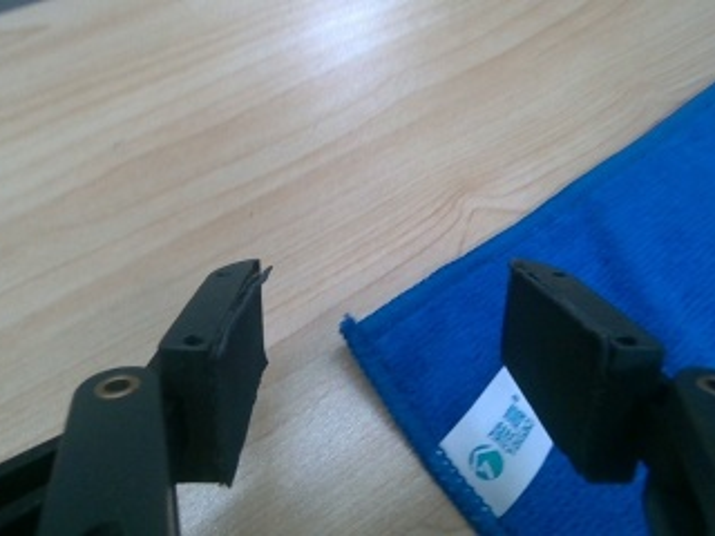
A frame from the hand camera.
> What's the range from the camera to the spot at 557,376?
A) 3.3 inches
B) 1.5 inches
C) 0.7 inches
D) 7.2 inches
A
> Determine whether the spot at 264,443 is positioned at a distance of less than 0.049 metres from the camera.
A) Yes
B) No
B
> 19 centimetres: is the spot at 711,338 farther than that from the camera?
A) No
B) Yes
A
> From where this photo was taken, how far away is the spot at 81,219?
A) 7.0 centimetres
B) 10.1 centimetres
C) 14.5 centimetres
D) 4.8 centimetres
C
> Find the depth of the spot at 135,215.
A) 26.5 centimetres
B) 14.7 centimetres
B
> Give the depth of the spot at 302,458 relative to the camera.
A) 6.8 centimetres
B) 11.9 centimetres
B
